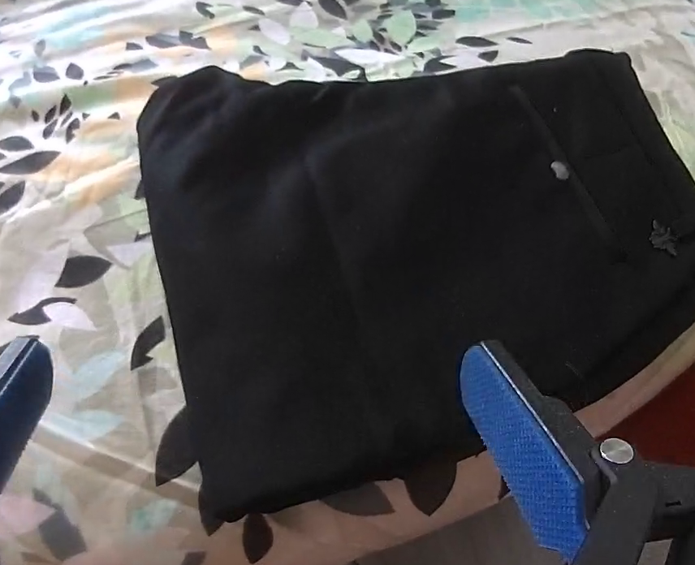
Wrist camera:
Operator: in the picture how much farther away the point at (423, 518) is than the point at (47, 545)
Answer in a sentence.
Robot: My estimate is 5.4 cm.
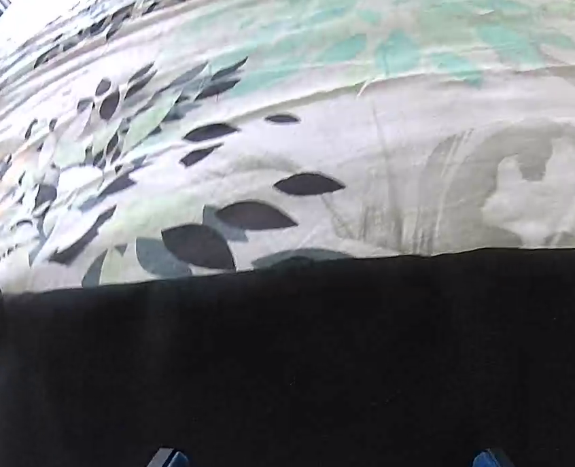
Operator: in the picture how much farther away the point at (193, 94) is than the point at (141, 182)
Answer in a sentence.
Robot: My estimate is 5.0 cm.
